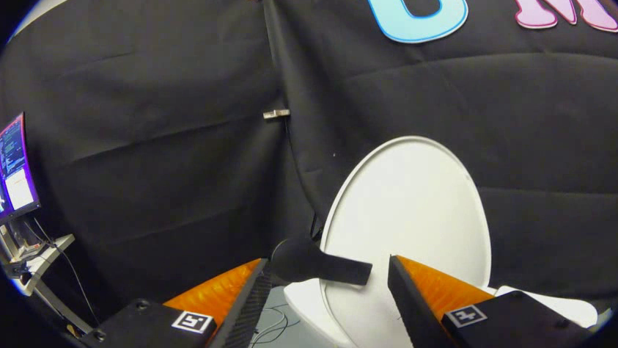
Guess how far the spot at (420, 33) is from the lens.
~0.481 meters.
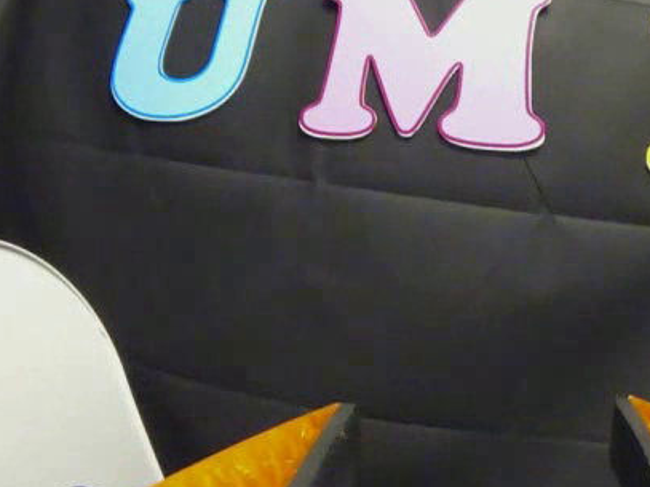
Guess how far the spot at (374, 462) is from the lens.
~0.690 meters.
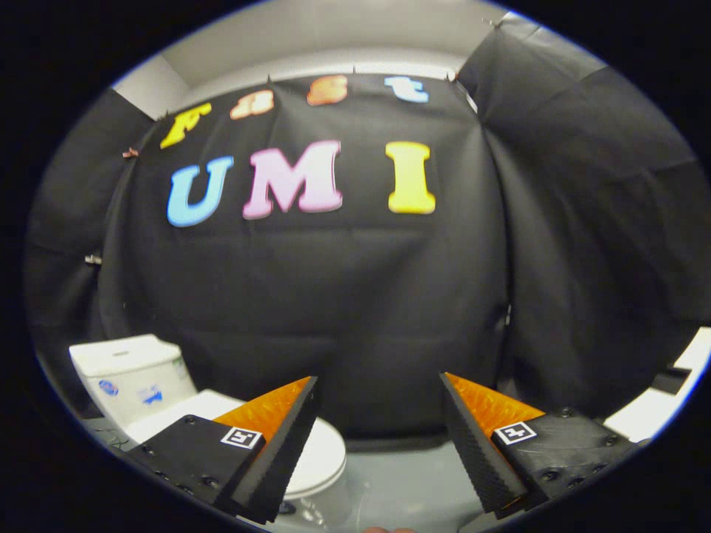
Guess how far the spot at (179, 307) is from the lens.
~0.725 meters.
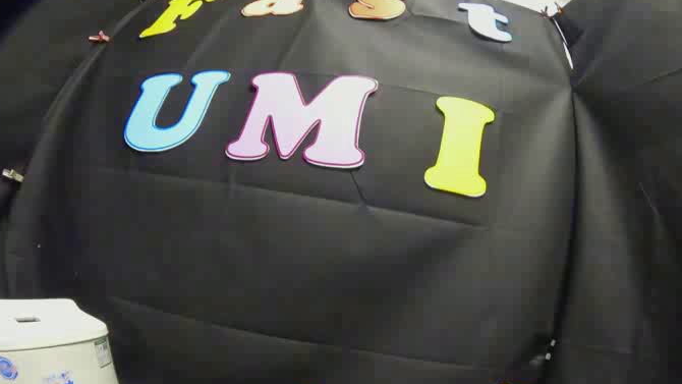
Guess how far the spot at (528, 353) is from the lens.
~0.654 meters.
